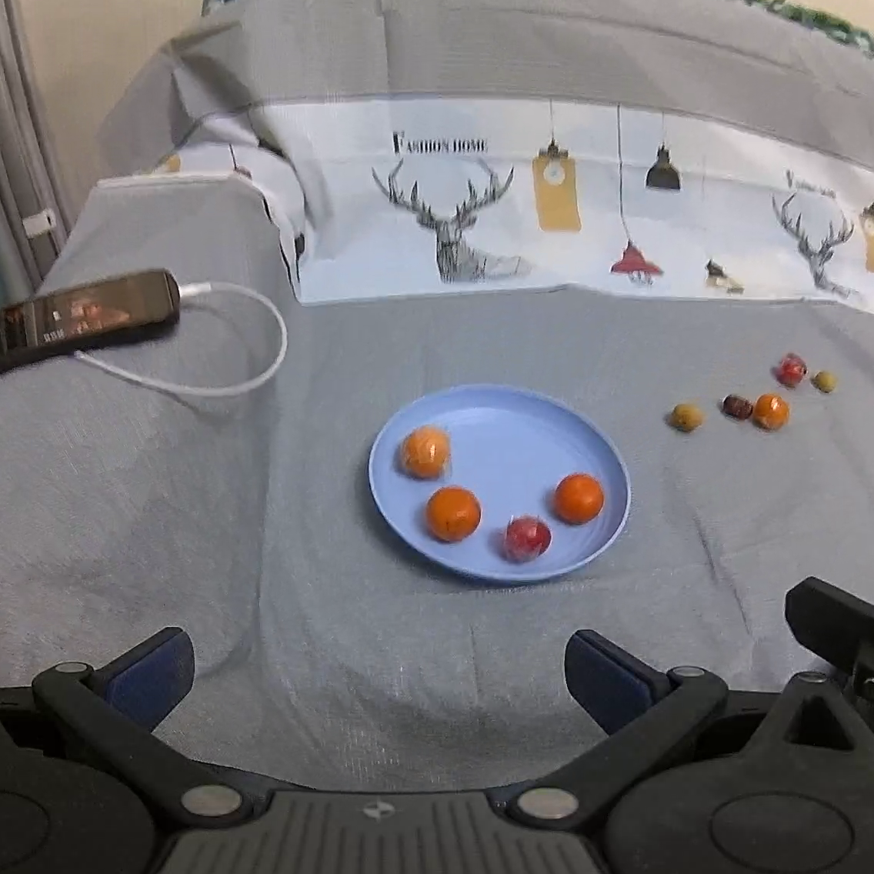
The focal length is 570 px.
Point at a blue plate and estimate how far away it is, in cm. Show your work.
Location: (585, 437)
Opposite edges: (377, 436), (620, 533)
Size in pixels = sqrt((620 - 377)**2 + (533 - 436)**2) = 262 px
Real size ~ 20.0 cm
Depth = focal length * real size / size in pixels = 570 * 20.0 / 262 = 43.5 cm
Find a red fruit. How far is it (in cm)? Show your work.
Location: (528, 538)
Opposite edges: (518, 562), (534, 516)
Size in pixels = sqrt((534 - 518)**2 + (562 - 516)**2) = 49 px
Real size ~ 3.3 cm
Depth = focal length * real size / size in pixels = 570 * 3.3 / 49 = 38.4 cm
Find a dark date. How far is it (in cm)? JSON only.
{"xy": [737, 406], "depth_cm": 48.8}
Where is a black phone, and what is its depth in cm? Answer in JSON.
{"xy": [66, 323], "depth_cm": 31.6}
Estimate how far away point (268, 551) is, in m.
0.404
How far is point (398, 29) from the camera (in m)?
0.567
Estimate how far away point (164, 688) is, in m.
0.120
